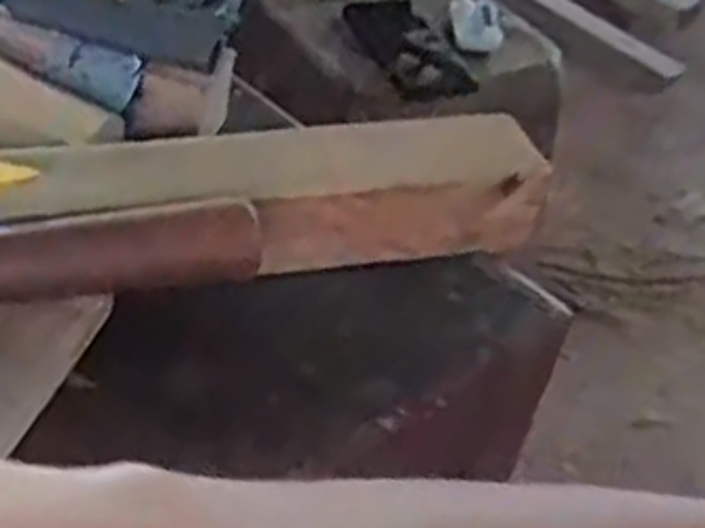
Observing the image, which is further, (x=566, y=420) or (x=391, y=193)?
(x=566, y=420)

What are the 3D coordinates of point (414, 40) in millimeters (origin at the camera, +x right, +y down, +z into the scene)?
(58, -218, 1187)

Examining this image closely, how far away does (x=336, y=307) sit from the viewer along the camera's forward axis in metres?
0.534

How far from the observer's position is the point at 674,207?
226.4 centimetres

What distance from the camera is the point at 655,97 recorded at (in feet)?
7.137

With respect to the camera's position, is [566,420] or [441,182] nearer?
[441,182]

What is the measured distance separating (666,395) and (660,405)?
0.022 meters

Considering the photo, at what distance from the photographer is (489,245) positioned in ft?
1.855

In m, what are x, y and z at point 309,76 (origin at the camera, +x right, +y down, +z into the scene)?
(-0.044, -0.186, 1.189)

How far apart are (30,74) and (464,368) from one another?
24.3cm

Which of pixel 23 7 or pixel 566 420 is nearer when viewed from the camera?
pixel 23 7

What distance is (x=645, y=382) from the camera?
1.605 meters

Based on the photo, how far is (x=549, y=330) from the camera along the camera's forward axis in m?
0.552

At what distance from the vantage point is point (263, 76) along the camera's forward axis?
1.203 m

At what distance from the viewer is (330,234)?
519mm

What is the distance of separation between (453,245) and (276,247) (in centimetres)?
8.5

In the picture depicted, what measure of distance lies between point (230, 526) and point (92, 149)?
0.744 ft

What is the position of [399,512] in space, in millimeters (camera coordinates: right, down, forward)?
(14, 75, 357)

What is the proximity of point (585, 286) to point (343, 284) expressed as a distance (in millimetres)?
1281

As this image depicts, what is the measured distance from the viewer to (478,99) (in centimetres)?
121.8
